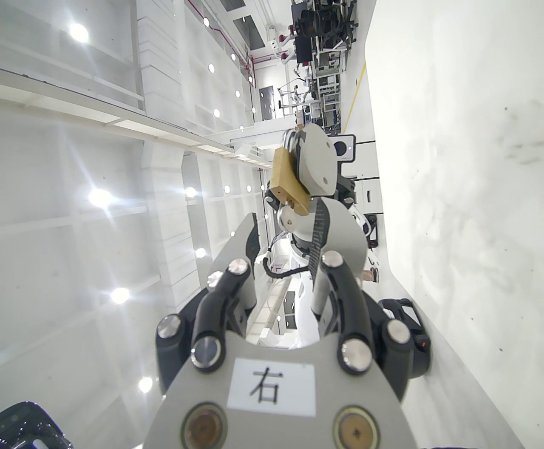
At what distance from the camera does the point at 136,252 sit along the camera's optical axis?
3754mm

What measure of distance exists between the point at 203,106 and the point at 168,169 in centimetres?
248.4

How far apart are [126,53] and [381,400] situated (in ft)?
18.09

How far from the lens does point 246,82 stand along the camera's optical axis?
742.1cm

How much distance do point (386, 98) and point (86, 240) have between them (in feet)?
12.79

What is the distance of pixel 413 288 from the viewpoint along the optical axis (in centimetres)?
42.2

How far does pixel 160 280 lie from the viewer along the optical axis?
13.505 ft

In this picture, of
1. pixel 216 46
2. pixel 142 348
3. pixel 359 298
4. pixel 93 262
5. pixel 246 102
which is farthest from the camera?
pixel 246 102

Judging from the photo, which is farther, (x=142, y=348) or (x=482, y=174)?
(x=142, y=348)

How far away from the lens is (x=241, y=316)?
0.311 feet

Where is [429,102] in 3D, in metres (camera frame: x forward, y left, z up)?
(0.297, -0.239, 0.166)

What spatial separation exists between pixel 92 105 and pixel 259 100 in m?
6.05

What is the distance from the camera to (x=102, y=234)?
3.10 metres

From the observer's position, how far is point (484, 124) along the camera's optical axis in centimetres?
20.0

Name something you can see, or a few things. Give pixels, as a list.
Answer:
- padlock (289, 178)
- silver key (290, 203)

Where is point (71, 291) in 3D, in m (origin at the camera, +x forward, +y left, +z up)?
(2.654, 2.841, -1.126)

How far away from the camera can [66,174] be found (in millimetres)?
2646

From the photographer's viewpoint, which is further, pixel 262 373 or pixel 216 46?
pixel 216 46
